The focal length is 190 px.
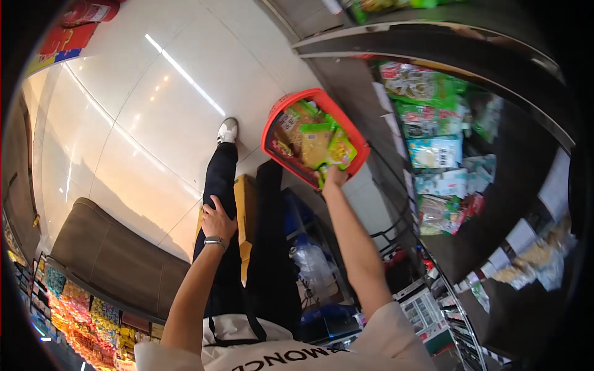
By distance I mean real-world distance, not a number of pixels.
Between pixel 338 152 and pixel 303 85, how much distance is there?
1.576 ft

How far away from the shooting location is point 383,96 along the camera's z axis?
416 mm

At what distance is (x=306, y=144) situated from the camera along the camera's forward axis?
808 millimetres

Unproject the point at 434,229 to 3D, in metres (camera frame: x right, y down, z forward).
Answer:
(0.806, 0.225, 0.857)

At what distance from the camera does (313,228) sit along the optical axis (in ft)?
4.64

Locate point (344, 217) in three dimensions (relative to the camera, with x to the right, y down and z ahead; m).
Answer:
(0.122, 0.065, 0.452)

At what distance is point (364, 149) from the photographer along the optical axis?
0.81 metres

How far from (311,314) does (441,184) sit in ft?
2.49

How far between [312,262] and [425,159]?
70.1 centimetres

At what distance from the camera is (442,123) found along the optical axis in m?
0.38

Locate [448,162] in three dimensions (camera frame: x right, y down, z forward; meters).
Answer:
(0.526, -0.095, 0.484)

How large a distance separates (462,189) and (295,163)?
29.78 inches

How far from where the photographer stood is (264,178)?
3.366 feet

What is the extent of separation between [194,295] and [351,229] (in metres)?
0.36

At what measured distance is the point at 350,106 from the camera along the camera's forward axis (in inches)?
31.47

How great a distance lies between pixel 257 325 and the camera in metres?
0.36

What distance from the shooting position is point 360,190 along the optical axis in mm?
1468
